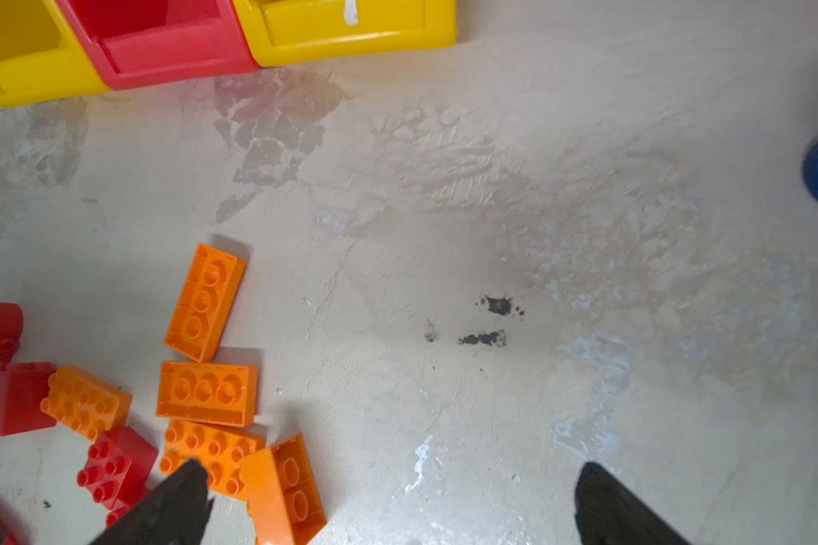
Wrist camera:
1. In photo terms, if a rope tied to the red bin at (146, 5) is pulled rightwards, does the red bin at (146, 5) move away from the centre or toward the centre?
toward the centre
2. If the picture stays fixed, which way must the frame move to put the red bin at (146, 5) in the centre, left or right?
left
